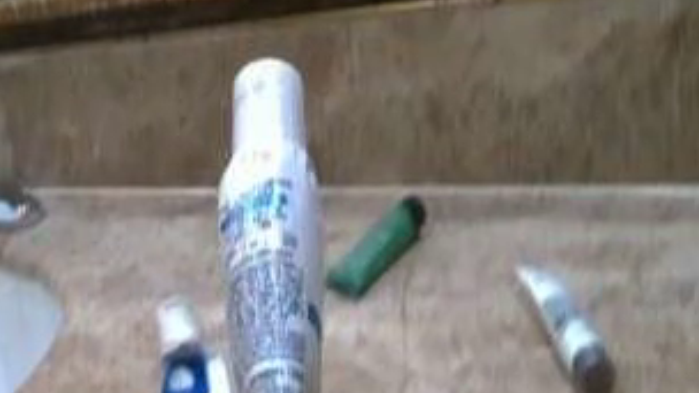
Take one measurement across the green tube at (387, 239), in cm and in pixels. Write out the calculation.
True span ~ 9.9 cm
Edges: (337, 290), (422, 206)
Apparent span = sqrt((422 - 337)**2 + (290 - 206)**2) = 120 px
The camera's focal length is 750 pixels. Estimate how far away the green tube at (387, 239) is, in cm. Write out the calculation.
Depth = focal length * true span / apparent span = 750 * 9.9 / 120 = 61.9 cm
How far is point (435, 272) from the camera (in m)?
0.581
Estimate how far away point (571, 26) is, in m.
0.599
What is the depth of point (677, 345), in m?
0.456
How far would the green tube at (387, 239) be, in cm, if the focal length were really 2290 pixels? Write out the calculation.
Depth = focal length * true span / apparent span = 2290 * 9.9 / 120 = 188.9 cm
